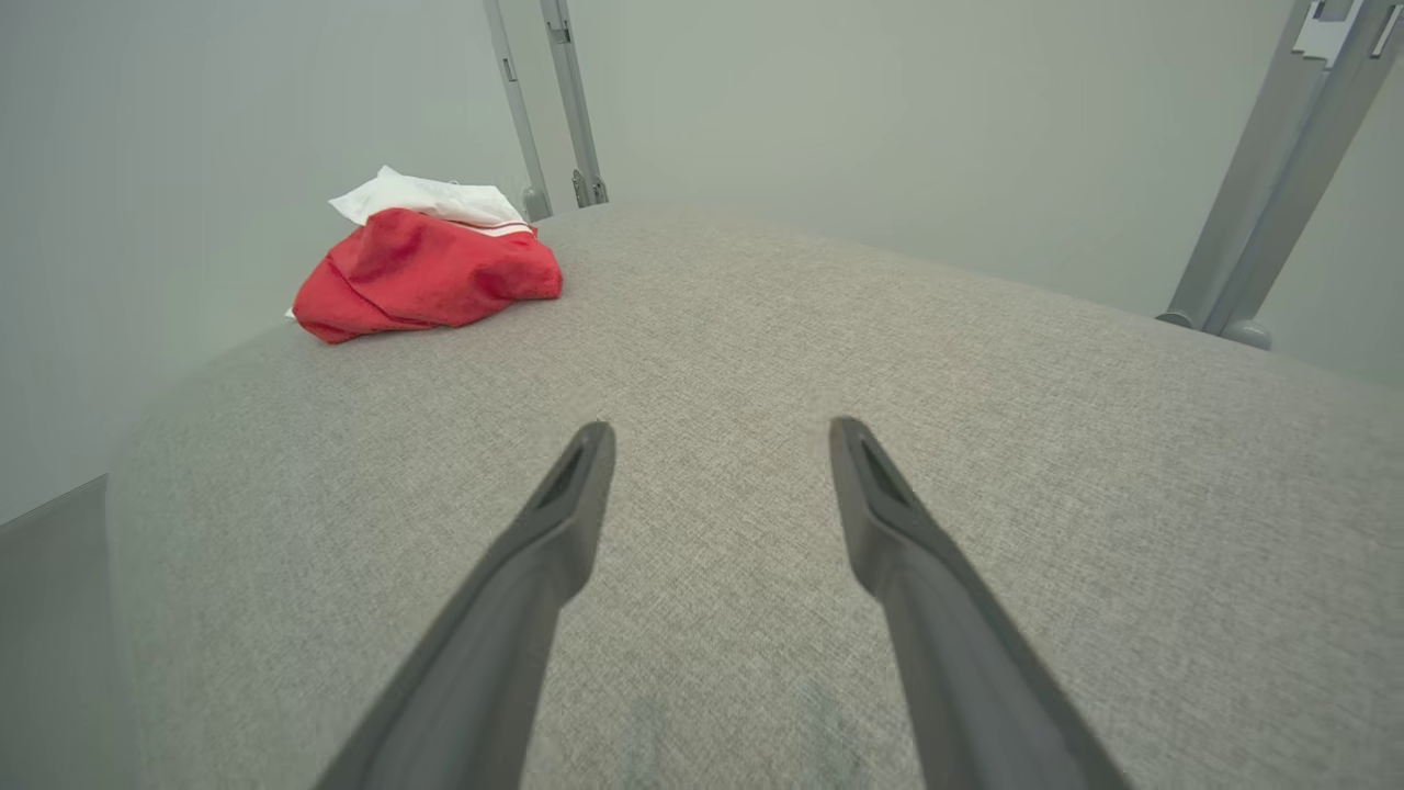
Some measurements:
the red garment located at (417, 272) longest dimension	170 mm
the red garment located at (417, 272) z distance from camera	346 mm
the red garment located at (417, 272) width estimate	73 mm
